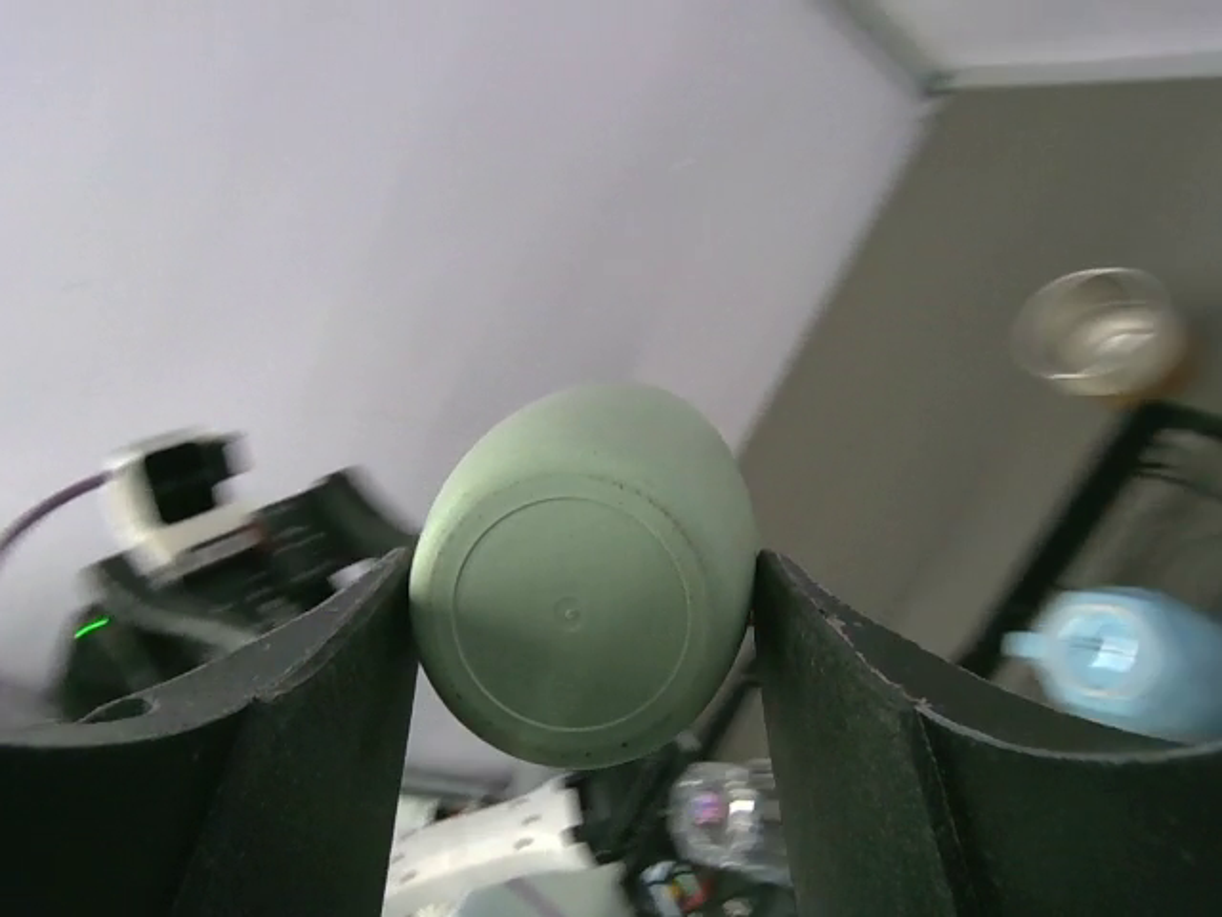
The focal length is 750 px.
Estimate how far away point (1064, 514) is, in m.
0.473
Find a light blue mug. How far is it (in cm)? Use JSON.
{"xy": [1127, 660], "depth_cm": 35.6}
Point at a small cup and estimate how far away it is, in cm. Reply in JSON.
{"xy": [1093, 329], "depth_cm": 52.1}
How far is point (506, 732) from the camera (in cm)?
12.5
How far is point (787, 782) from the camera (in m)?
0.118
